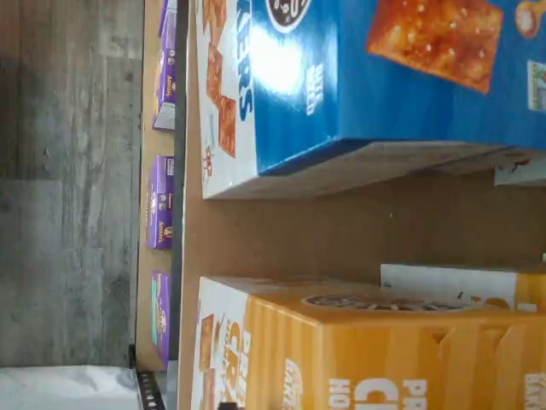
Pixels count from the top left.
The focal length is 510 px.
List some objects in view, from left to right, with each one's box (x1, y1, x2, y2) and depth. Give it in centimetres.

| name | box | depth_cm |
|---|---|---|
| white plastic bag | [0, 366, 140, 410] | 88.8 |
| purple box | [147, 155, 174, 249] | 75.6 |
| purple box | [152, 271, 170, 366] | 81.5 |
| purple box | [153, 10, 177, 131] | 88.7 |
| yellow cracker box | [191, 278, 546, 410] | 16.5 |
| blue cracker box | [195, 0, 546, 198] | 15.5 |
| yellow cracker box | [380, 264, 546, 313] | 23.1 |

